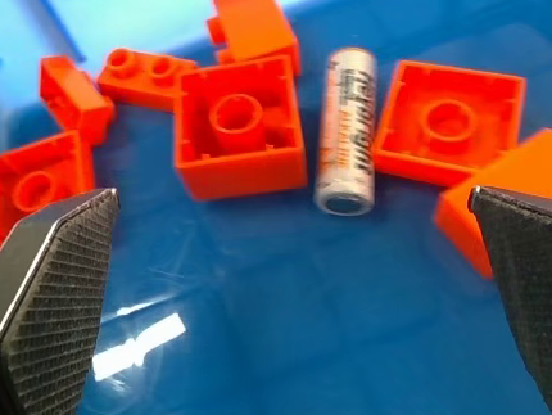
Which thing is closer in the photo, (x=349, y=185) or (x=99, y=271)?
(x=99, y=271)

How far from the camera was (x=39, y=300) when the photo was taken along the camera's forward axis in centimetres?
6.2

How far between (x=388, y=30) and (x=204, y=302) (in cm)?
11.3

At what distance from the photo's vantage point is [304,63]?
17.5cm

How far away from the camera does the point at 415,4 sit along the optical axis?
182 mm

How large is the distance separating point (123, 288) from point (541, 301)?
10.6 cm

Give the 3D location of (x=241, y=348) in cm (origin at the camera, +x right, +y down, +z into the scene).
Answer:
(-0.9, 3.7, 13.6)

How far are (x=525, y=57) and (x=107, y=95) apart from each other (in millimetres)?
140

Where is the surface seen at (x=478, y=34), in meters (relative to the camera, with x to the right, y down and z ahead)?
(0.068, -0.059, 0.174)

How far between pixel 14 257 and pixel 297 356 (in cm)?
8.5

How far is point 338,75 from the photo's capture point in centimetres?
15.5

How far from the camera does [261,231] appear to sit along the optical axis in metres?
0.150

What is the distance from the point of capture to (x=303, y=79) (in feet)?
0.565

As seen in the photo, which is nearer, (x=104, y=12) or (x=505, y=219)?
(x=505, y=219)

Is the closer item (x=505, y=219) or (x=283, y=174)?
(x=505, y=219)

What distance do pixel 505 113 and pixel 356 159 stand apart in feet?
0.144

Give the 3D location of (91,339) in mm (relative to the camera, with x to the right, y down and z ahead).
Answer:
(-30, 22, 82)

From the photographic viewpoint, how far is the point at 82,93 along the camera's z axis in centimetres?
16.1

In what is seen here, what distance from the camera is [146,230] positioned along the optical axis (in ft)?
0.503

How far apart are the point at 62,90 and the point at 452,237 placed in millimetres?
128

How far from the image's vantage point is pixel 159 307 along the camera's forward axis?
14.2 centimetres
